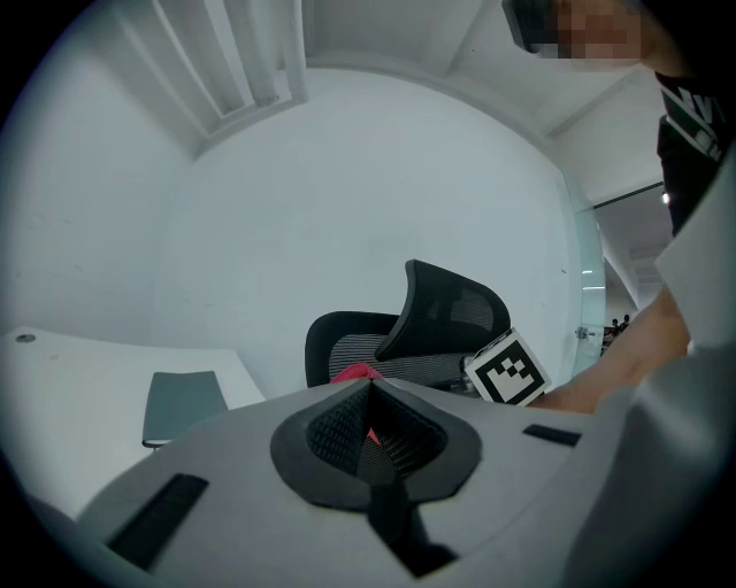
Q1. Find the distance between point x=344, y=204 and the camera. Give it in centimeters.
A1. 62.3 cm

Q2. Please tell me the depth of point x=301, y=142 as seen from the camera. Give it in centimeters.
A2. 61.1 cm

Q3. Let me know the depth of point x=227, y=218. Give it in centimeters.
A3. 55.4 cm

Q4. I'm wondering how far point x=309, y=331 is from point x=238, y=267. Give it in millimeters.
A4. 544 mm

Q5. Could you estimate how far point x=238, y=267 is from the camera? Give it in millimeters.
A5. 555 mm

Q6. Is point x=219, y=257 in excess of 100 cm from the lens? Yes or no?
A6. no

